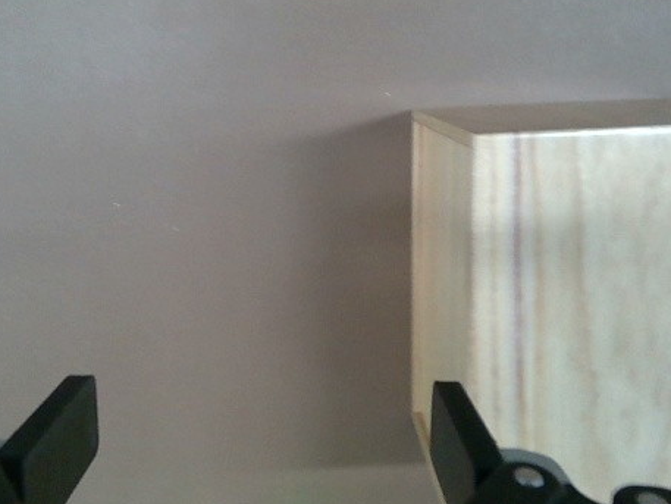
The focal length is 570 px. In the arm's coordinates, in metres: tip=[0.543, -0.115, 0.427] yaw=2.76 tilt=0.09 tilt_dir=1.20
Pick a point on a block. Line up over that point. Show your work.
Block: pixel (588, 269)
Where the gripper would land: (290, 182)
Offset right in the picture ≈ 0.208 m
Offset up in the picture ≈ -0.033 m
Picture right, in the arm's axes = (cos(yaw), sin(yaw)) = (cos(2.76), sin(2.76)) = (-0.928, 0.372)
Picture up, in the arm's axes = (-sin(yaw), cos(yaw)) = (-0.372, -0.928)
Move = offset right × picture right + offset up × picture up = 0.208 × (-0.928, 0.372) + (-0.033) × (-0.372, -0.928) = (-0.181, 0.108) m
Target = tip + move = (0.543, -0.115) + (-0.181, 0.108) = (0.362, -0.007) m
Length of the move = √((-0.181)² + 0.108²) = 0.211 m
Lined up before moving (within 0.02 m)? 0.211 ≥ 0.02, so no
